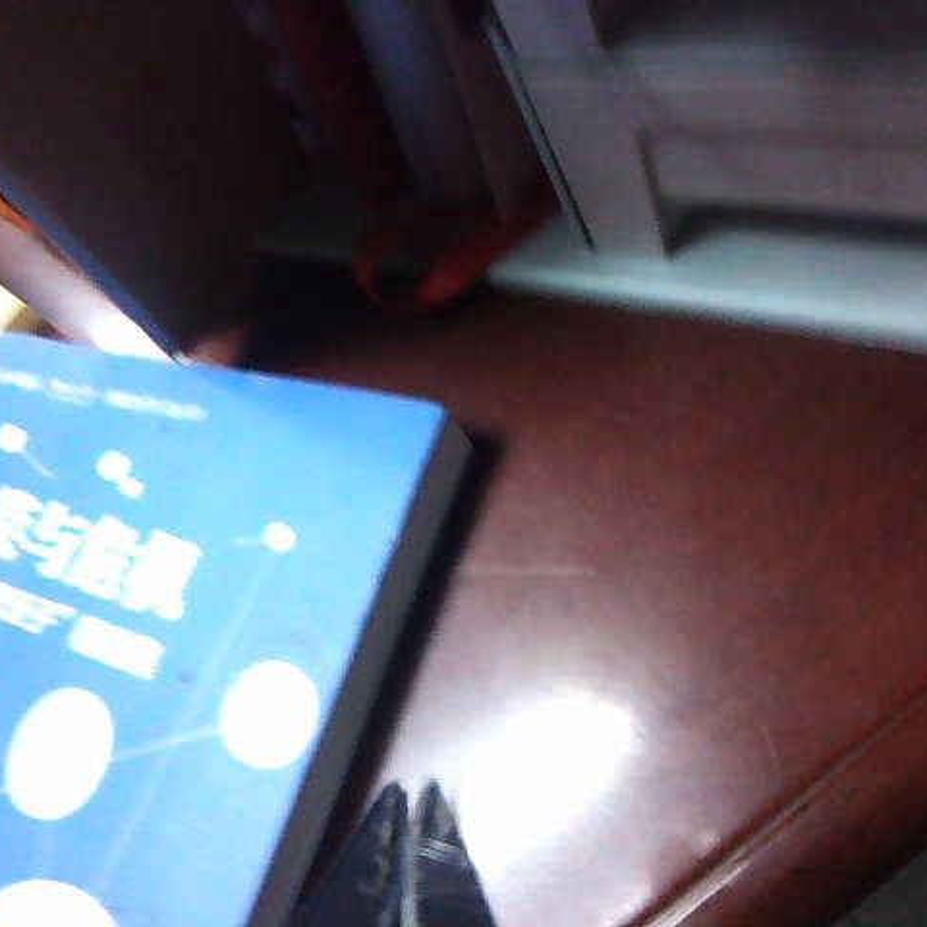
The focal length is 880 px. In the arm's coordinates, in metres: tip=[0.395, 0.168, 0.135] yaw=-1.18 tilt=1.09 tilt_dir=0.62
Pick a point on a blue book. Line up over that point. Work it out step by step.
Blue book: at (141, 568)
Where the gripper would land: (620, 864)
Gap right in the picture ≈ -0.108 m
Gap up in the picture ≈ 0.064 m
Picture right, in the arm's axes = (cos(yaw), sin(yaw)) = (cos(-1.18), sin(-1.18)) = (0.381, -0.925)
Picture up, in the arm's axes = (-sin(yaw), cos(yaw)) = (0.925, 0.381)
Move = gap right × picture right + gap up × picture up = -0.108 × (0.381, -0.925) + 0.064 × (0.925, 0.381) = (0.018, 0.124) m
Target = tip + move = (0.395, 0.168) + (0.018, 0.124) = (0.413, 0.292) m
Length of the move = √(0.018² + 0.124²) = 0.125 m
Lined up before the move (within 0.02 m)? 0.125 ≥ 0.02, so no
